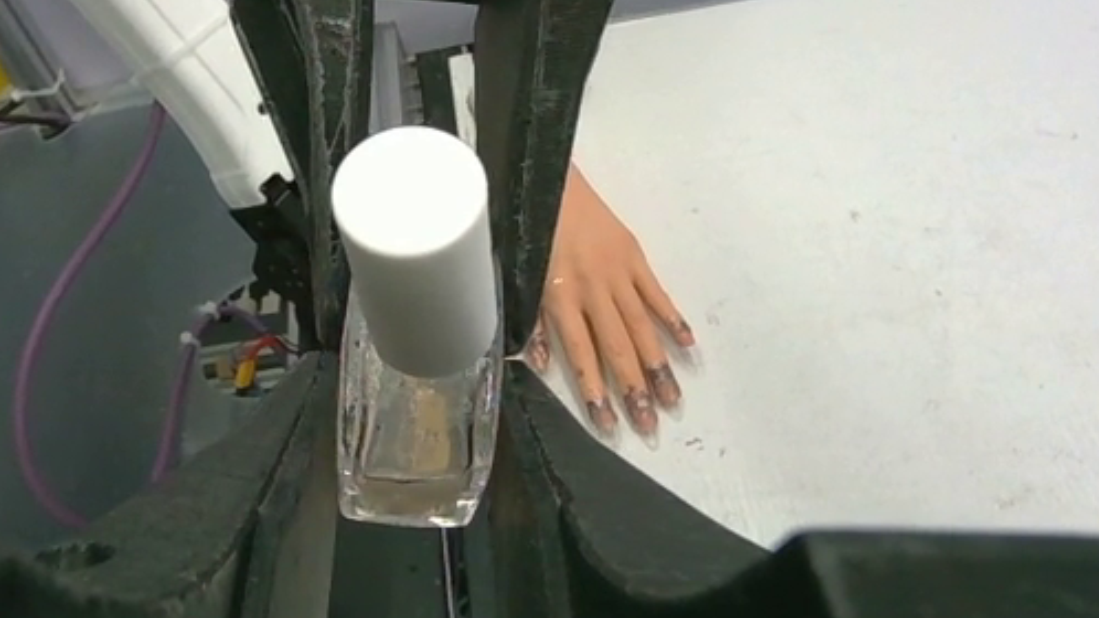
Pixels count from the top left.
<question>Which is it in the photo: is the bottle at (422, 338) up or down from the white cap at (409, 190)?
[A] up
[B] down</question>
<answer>B</answer>
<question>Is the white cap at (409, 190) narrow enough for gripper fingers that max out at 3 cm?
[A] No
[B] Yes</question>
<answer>B</answer>
